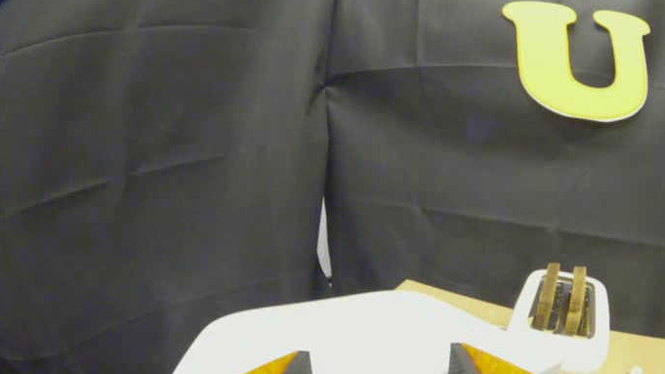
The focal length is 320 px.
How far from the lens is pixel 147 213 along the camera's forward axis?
1.726ft

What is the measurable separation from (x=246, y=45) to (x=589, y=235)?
0.828 meters

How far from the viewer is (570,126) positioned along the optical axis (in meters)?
0.440

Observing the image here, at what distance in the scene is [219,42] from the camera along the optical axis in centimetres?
57.0

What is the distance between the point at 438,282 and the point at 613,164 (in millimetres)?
485

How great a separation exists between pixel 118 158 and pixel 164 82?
181mm

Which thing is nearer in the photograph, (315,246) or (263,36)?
(263,36)

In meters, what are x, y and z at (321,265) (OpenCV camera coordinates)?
(-0.033, 0.247, 0.849)

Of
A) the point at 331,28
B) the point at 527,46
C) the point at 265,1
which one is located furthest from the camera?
the point at 331,28

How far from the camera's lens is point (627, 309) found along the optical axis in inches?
14.10

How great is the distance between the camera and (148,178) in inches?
20.55

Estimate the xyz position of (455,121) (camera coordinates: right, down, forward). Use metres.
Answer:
(0.247, -0.158, 0.594)

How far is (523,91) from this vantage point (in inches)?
19.39

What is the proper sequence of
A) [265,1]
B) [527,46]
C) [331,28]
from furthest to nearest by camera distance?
[331,28] > [265,1] > [527,46]

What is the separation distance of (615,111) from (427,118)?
15.53 inches

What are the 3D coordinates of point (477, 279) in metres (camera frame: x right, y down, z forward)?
(0.312, 0.227, 0.597)

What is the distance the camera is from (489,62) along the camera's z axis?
0.529 metres

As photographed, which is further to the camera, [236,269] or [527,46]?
[236,269]

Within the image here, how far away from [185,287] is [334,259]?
430 mm

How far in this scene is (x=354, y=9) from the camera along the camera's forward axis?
2.310ft

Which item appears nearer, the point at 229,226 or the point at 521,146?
the point at 521,146

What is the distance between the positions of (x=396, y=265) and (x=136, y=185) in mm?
620

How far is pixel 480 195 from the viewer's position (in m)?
0.578
